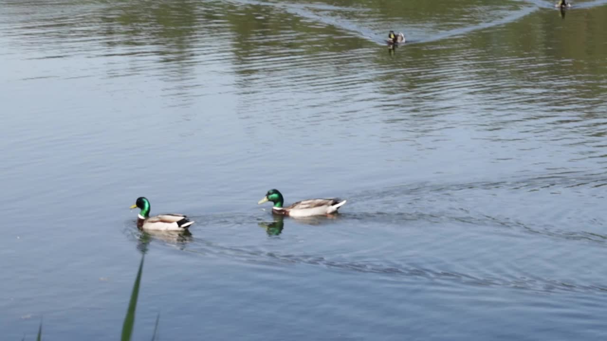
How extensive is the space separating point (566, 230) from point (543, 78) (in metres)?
21.3

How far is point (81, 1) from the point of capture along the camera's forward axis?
70375 millimetres

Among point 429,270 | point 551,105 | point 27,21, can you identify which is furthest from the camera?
point 27,21

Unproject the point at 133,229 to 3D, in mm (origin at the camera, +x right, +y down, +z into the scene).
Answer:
(-3980, 1397, 23328)

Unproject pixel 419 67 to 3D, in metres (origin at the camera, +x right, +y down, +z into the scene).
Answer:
(5.29, -4.73, 45.38)

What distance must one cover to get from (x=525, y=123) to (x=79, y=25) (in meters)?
34.0

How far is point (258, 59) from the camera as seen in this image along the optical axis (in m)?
47.2

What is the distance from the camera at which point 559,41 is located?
51250 millimetres

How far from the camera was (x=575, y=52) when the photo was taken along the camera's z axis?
47.7 m

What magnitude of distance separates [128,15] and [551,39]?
2634 centimetres

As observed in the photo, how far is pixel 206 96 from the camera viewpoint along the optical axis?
3897 centimetres

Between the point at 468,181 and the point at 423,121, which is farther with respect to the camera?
the point at 423,121

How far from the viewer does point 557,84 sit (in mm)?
39969

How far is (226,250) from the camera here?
2144cm

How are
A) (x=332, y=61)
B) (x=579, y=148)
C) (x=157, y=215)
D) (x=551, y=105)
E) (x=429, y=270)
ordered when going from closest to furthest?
1. (x=429, y=270)
2. (x=157, y=215)
3. (x=579, y=148)
4. (x=551, y=105)
5. (x=332, y=61)

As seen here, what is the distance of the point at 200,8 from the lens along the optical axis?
67.7 meters

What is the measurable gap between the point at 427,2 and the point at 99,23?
21.6m

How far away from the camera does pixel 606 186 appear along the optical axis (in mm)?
24453

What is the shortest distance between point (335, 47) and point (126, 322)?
150 ft

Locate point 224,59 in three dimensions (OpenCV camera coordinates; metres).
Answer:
(-3.74, -5.25, 47.12)

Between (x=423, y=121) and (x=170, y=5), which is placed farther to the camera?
(x=170, y=5)

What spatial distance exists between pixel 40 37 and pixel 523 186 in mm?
35956

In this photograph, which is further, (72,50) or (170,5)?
(170,5)
